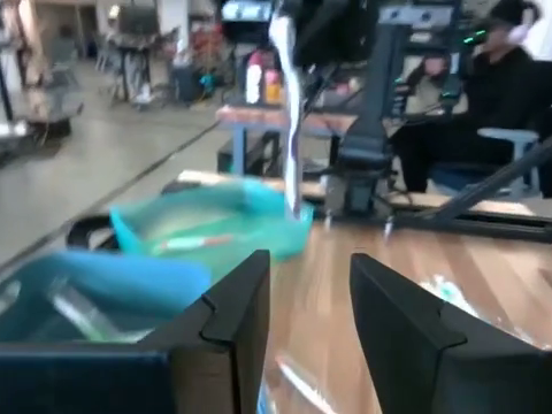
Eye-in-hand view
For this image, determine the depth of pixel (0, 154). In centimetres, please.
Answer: 359.4 centimetres
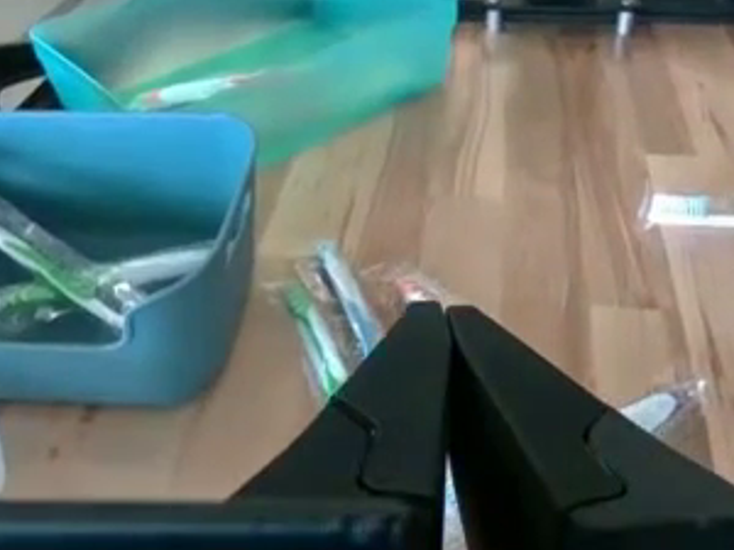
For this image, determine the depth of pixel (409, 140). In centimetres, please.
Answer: 52.6 centimetres
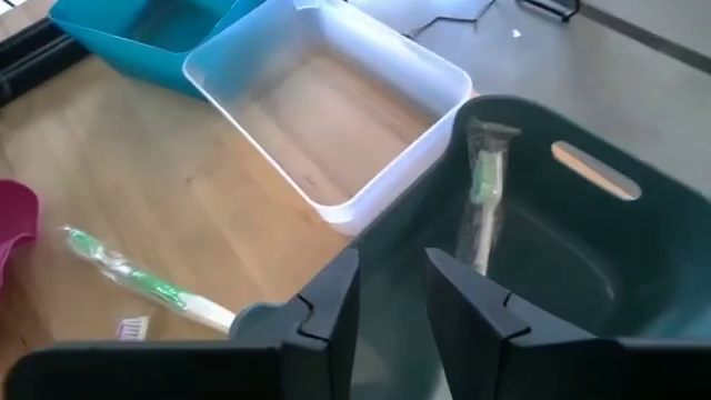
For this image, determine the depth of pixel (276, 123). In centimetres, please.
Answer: 31.3 centimetres
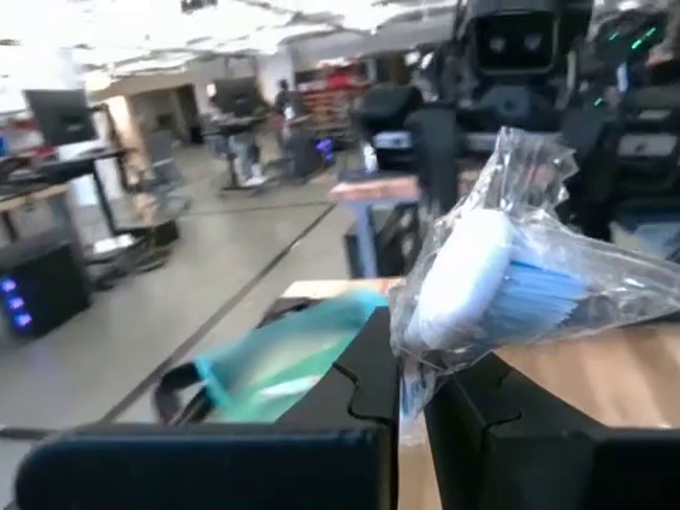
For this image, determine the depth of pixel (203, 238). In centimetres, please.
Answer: 480.5 centimetres
